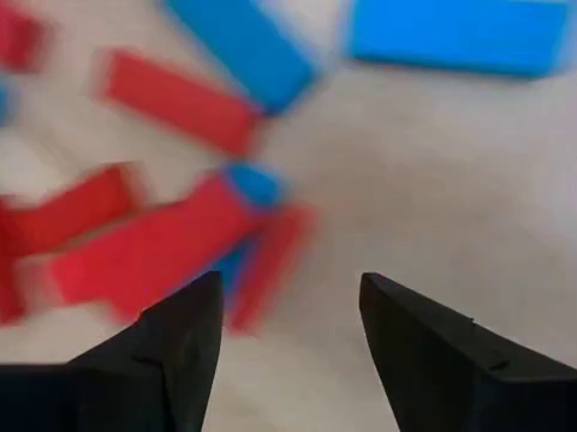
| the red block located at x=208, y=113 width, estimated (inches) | 0.9 |
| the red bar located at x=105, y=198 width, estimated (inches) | 0.9 |
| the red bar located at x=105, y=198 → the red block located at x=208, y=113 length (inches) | 2.8 |
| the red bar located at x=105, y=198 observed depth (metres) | 0.195 |
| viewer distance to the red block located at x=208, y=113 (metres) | 0.170 |
